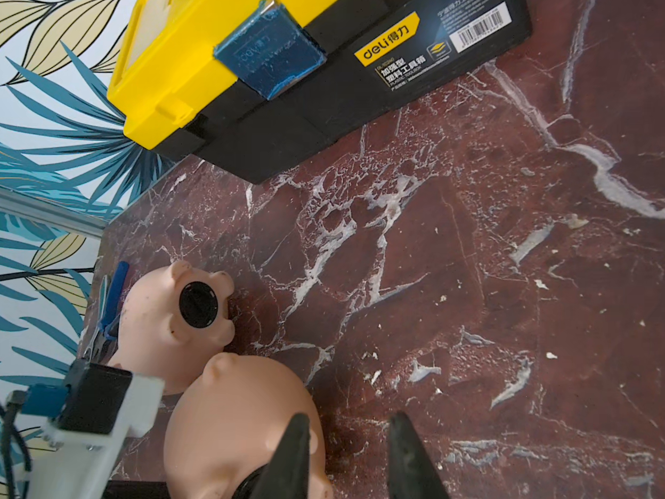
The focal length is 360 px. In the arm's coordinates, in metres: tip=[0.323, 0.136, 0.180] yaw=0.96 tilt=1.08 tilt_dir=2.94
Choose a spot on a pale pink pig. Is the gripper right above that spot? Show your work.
Pale pink pig: at (153, 331)
Where the gripper would land: (517, 429)
Offset right in the picture: about -0.277 m
Offset up in the picture: about 0.072 m
Picture right, in the arm's axes = (cos(yaw), sin(yaw)) = (cos(0.96), sin(0.96)) = (0.574, 0.819)
Picture up, in the arm's axes = (-sin(yaw), cos(yaw)) = (-0.819, 0.574)
Move = offset right * picture right + offset up * picture up = -0.277 * (0.574, 0.819) + 0.072 * (-0.819, 0.574) = (-0.218, -0.186) m
New position = tip + move = (0.323, 0.136) + (-0.218, -0.186) = (0.105, -0.050) m
Distance to move = sqrt((-0.218)^2 + (-0.186)^2) = 0.287 m
Lined up (within 0.02 m)? 0.287 >= 0.02, so no
